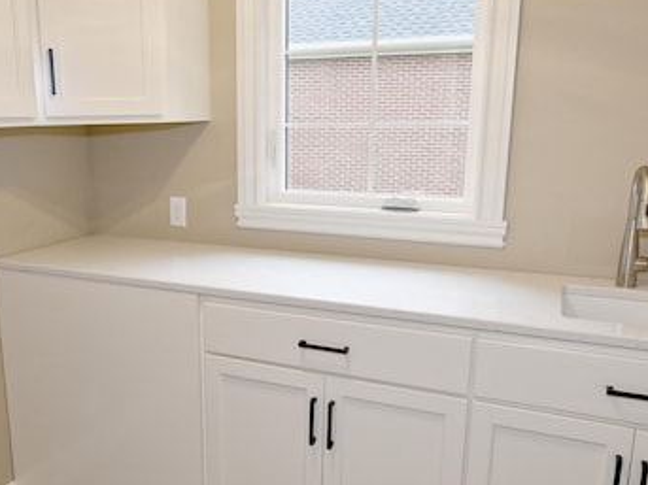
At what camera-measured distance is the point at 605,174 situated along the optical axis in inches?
77.4

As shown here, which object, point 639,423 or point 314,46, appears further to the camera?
point 314,46

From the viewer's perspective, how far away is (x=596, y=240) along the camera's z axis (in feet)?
6.58

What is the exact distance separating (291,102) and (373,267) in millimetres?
669

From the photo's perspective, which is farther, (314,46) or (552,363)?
(314,46)

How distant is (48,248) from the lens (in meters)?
2.27

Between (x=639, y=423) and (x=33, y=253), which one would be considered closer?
(x=639, y=423)

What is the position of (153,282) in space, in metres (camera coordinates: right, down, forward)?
(-0.50, 0.12, 1.84)

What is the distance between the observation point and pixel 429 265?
2.14m

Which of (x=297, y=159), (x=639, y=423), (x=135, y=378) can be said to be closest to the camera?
(x=639, y=423)

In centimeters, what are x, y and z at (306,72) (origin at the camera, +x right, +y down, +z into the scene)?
(-7, -59, 226)

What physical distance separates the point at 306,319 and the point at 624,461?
0.80 meters

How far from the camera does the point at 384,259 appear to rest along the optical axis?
86.5 inches

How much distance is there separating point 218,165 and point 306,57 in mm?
491

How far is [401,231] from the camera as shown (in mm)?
2167

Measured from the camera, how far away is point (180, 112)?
83.9 inches

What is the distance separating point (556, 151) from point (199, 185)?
120cm

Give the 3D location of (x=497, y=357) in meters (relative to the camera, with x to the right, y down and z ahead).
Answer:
(0.41, 0.28, 1.60)

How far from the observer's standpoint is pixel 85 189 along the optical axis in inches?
98.3

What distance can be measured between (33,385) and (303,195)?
3.83ft

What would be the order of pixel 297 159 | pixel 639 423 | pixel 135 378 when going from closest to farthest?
1. pixel 639 423
2. pixel 135 378
3. pixel 297 159

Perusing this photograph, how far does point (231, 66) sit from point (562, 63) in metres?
1.04

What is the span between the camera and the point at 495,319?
1592 millimetres
